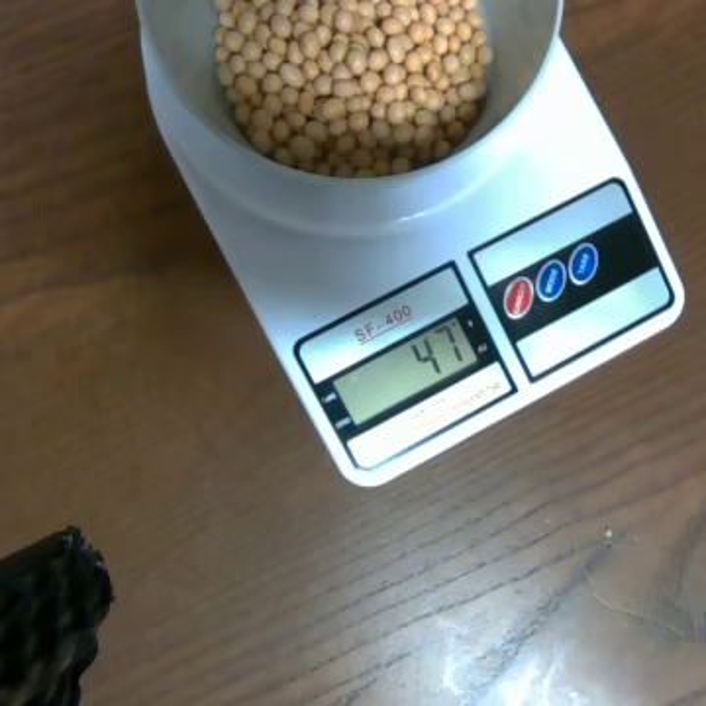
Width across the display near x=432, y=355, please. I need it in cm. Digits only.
1.8

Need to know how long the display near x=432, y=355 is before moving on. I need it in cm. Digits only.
5.1

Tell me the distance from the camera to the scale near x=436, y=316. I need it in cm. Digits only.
23.7

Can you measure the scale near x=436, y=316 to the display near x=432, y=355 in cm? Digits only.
1.5

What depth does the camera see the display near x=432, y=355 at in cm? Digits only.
23.8

